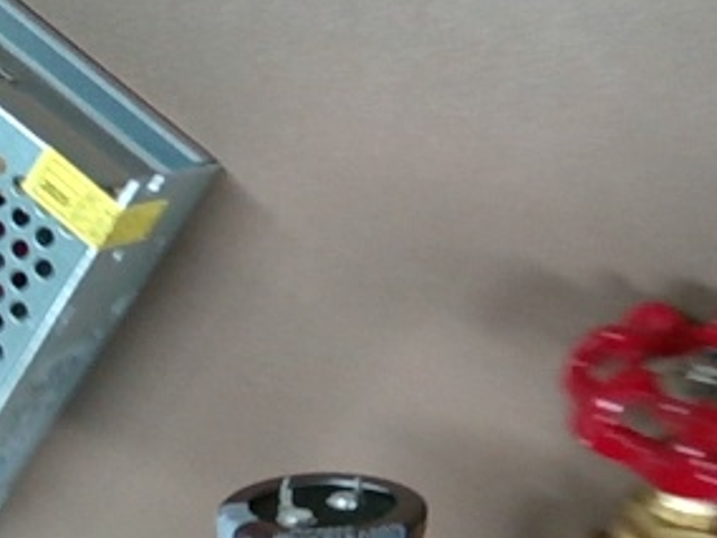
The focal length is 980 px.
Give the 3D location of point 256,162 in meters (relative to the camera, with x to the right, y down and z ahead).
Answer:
(-0.022, -0.022, 0.215)

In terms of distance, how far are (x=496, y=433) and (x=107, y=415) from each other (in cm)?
9.4

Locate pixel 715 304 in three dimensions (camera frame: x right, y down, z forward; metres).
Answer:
(0.071, 0.007, 0.193)

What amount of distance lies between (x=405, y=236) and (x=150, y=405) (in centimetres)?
7.5

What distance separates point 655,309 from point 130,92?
121 mm

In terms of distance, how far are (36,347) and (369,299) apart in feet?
0.227

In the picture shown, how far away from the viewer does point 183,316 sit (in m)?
0.226

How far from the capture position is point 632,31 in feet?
0.623

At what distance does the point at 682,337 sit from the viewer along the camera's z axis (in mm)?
180

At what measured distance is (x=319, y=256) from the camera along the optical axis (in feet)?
0.703

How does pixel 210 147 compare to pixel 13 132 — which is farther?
pixel 210 147

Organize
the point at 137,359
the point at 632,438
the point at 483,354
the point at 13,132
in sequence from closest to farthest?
the point at 632,438 → the point at 13,132 → the point at 483,354 → the point at 137,359

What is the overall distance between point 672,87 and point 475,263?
0.052 meters

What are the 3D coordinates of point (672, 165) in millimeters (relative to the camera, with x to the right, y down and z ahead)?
(61, -20, 191)

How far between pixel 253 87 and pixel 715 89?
0.308 feet

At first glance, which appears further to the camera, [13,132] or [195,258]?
[195,258]

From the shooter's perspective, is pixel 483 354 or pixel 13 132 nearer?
pixel 13 132

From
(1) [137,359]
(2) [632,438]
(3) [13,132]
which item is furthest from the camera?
(1) [137,359]

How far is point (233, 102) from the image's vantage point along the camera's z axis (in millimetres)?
214

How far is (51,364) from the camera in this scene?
8.18 inches

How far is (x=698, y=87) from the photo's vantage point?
0.188m

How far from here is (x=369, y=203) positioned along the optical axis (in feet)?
0.687

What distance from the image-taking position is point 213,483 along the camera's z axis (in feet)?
0.757
